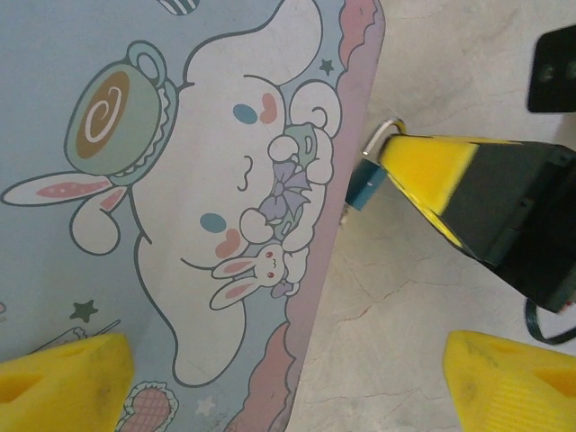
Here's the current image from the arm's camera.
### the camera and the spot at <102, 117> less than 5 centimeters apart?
no

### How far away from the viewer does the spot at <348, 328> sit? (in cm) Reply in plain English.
The spot at <348, 328> sits 23.0 centimeters from the camera.

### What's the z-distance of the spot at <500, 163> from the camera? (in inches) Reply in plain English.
The camera sees the spot at <500, 163> at a depth of 6.0 inches.

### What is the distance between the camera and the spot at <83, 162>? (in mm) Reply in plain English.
Measured from the camera, the spot at <83, 162> is 86 millimeters away.

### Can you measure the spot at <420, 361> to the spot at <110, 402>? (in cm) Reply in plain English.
The estimated distance from the spot at <110, 402> to the spot at <420, 361> is 24.3 centimeters.

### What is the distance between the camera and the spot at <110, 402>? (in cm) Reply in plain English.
The depth of the spot at <110, 402> is 8.3 centimeters.

